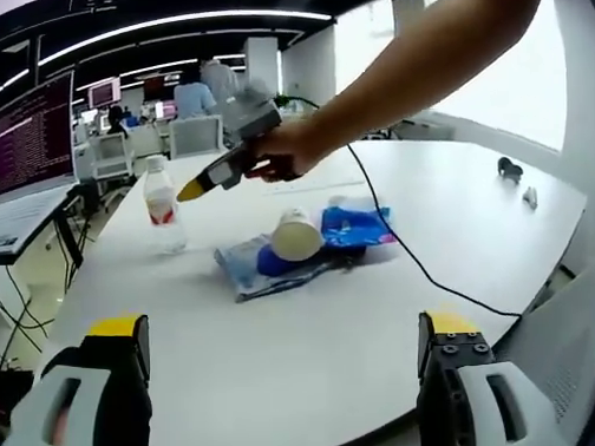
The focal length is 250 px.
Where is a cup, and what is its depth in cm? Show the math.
Location: (296, 236)
Edge pixels: (275, 253), (312, 223)
Apparent size = sqrt((312 - 275)**2 + (253 - 223)**2) = 48 px
Real size ~ 7.3 cm
Depth = focal length * real size / apparent size = 250 * 7.3 / 48 = 38.0 cm
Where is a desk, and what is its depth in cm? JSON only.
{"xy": [345, 334], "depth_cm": 26.5}
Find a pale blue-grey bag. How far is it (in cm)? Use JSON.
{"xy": [253, 273], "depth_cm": 36.9}
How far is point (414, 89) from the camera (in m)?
0.216
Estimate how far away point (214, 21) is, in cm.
385.3
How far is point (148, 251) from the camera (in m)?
0.437
